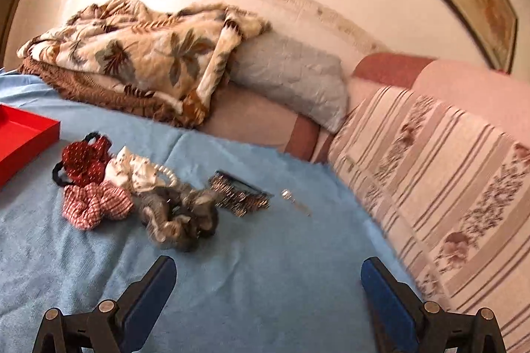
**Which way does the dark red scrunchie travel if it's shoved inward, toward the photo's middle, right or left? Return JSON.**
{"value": "right"}

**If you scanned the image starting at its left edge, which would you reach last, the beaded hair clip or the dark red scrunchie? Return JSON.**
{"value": "the beaded hair clip"}

